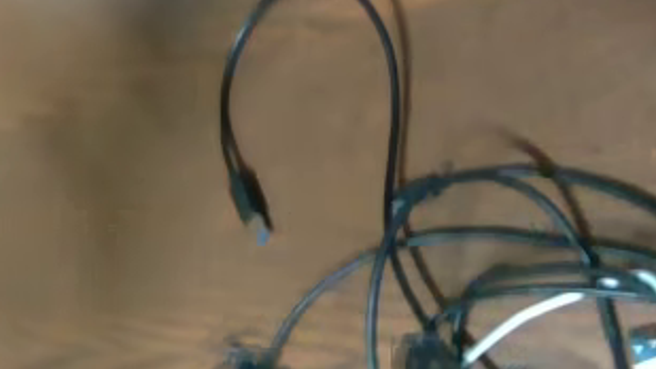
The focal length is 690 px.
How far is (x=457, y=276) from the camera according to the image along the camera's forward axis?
12.74 inches

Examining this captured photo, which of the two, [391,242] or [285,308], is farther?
[285,308]

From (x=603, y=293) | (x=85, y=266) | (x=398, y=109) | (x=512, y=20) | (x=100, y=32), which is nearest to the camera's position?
(x=603, y=293)

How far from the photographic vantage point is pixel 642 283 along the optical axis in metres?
0.273

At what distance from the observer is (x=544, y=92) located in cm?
31.4

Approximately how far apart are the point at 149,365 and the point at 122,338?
3.3 cm

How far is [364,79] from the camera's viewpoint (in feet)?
1.234

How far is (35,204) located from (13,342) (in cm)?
10.7

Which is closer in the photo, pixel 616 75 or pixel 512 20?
pixel 616 75

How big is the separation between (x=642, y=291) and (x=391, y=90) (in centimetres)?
15.8

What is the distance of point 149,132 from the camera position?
0.479m

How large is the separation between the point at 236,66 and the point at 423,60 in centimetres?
13.7

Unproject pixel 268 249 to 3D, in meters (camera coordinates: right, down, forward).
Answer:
(-0.034, 0.036, 0.395)

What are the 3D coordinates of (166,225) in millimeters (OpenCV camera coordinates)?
(-105, 27, 450)

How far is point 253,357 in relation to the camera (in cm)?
38.6

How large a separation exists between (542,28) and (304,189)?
0.498 ft

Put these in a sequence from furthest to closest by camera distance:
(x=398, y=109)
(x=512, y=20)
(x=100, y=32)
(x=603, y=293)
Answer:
1. (x=100, y=32)
2. (x=398, y=109)
3. (x=512, y=20)
4. (x=603, y=293)

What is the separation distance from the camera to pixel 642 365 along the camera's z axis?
27.0 cm

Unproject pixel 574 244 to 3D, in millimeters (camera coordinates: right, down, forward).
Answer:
(104, 25, 293)

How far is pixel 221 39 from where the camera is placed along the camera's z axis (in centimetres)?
45.2

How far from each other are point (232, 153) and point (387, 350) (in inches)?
6.21

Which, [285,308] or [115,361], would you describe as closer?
[285,308]

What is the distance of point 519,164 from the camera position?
315 mm
